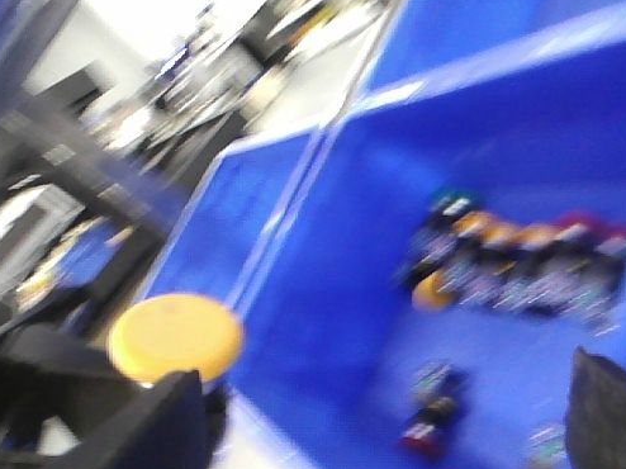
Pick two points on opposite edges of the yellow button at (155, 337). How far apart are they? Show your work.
Physical span ≈ 4.2 cm
Opposite edges: (108, 337), (243, 337)
Span in the image = 243 - 108 = 135 px
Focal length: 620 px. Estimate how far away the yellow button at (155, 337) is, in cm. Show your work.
Distance = focal length · physical span / span in the image = 620 · 4.2 / 135 = 19.3 cm
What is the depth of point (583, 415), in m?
0.109
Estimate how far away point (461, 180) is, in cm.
66.7
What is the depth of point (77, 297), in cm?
25.8
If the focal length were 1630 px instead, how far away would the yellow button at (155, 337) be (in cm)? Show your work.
Distance = focal length · physical span / span in the image = 1630 · 4.2 / 135 = 50.7 cm
